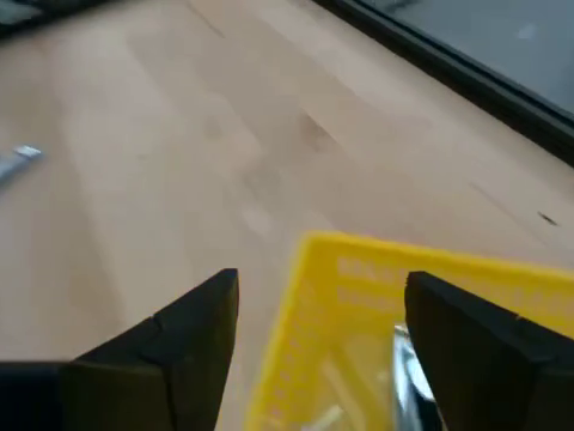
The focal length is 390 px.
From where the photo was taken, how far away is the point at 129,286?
0.243 meters

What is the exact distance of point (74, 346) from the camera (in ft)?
0.729

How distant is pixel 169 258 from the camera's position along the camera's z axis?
25.3 centimetres

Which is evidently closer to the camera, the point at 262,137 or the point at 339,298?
the point at 339,298

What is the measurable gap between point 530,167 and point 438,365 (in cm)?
23.3

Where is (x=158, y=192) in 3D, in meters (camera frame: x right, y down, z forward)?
(-0.097, -0.018, 0.290)

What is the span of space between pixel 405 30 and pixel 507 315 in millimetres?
351

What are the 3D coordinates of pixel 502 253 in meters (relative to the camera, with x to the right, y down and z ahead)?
(0.127, 0.022, 0.228)

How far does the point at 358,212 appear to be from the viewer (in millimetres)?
258

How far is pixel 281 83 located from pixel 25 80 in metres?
0.286

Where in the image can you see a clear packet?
[414,374]

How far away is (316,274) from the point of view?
182 mm

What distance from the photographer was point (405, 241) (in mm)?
240

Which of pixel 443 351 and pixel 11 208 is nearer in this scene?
pixel 443 351

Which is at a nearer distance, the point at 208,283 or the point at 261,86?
the point at 208,283

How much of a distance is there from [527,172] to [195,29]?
1.214ft

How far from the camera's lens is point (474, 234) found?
23.8 cm

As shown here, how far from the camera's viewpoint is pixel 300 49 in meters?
0.388
